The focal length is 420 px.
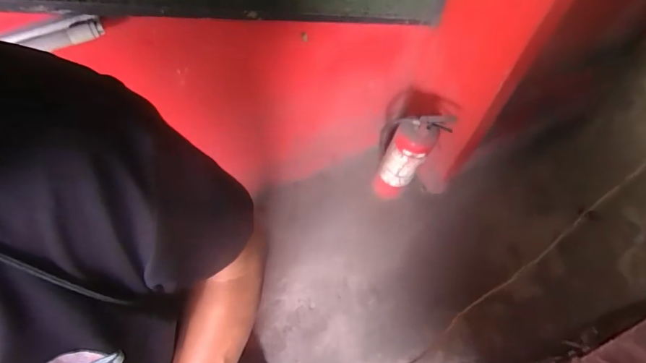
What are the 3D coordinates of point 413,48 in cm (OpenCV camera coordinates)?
(28.4, -41.8, 130.4)

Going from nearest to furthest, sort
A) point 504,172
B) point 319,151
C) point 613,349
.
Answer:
point 613,349 → point 319,151 → point 504,172

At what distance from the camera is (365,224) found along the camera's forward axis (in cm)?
158.4

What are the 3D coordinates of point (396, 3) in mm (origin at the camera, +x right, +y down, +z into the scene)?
(195, -471, 1104)

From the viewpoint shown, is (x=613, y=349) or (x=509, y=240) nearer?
(x=613, y=349)

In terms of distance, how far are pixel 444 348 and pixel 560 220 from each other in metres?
0.610

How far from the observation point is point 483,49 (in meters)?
1.228

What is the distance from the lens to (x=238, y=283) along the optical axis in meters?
0.401

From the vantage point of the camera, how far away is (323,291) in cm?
153.1

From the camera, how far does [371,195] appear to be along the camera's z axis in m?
1.592

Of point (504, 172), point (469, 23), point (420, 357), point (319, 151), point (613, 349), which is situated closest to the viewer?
point (613, 349)

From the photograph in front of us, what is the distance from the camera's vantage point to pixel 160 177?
25.5cm

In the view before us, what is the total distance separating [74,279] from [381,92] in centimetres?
127.4

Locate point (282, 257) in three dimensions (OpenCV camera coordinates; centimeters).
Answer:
(-15.5, 29.5, 160.7)

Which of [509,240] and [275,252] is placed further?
[275,252]

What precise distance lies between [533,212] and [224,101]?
1164 millimetres

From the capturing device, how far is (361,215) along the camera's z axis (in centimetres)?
159.3

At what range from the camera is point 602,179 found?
155.1 centimetres

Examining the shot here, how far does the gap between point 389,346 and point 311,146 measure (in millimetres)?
730

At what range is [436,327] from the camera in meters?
1.373

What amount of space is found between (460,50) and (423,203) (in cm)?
59.5

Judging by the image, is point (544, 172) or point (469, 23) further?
point (544, 172)

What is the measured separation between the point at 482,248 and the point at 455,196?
24.9cm
